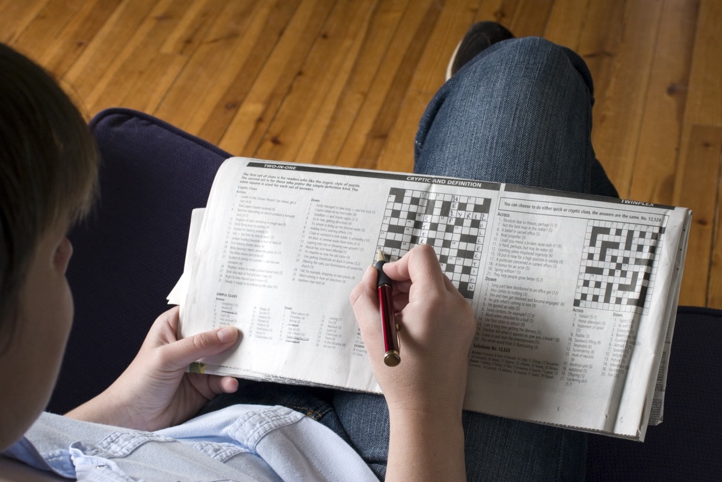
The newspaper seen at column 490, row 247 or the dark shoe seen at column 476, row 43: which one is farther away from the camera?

The dark shoe

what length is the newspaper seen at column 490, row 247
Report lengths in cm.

39.5 centimeters

